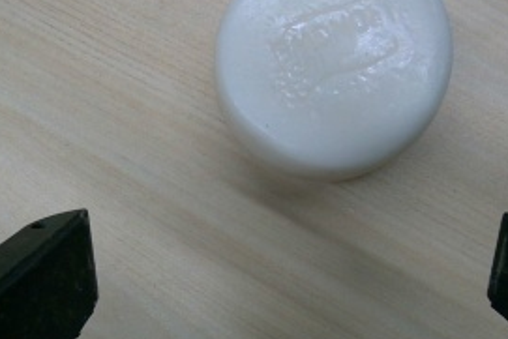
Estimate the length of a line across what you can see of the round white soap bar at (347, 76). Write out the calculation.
True size ≈ 6.0 cm
Opposite edges: (216, 76), (448, 76)
Apparent size = 448 - 216 = 232 px
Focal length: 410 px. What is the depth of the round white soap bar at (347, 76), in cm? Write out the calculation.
Depth = focal length * true size / apparent size = 410 * 6.0 / 232 = 10.6 cm
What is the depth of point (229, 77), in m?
0.107
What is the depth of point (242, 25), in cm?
10.8
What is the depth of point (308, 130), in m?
0.105
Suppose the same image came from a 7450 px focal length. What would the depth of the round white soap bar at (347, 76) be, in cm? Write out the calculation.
Depth = focal length * true size / apparent size = 7450 * 6.0 / 232 = 192.7 cm
